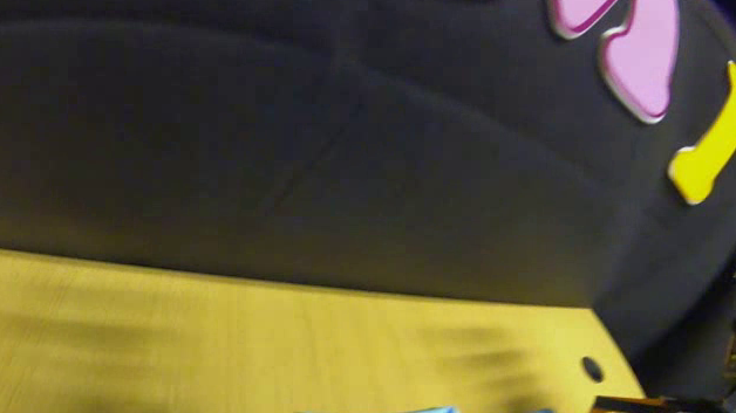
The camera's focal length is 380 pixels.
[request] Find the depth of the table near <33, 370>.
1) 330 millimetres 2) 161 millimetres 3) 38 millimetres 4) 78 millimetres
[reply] 2
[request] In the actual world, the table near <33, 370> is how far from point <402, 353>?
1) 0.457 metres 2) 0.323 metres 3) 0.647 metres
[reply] 2
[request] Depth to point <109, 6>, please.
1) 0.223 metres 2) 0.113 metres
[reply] 2
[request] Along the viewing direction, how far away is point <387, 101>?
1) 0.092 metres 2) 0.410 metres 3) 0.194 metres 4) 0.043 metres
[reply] 3
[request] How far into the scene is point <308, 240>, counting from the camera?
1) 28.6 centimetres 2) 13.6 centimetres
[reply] 1
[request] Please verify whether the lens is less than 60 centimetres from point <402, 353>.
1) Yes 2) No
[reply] 1
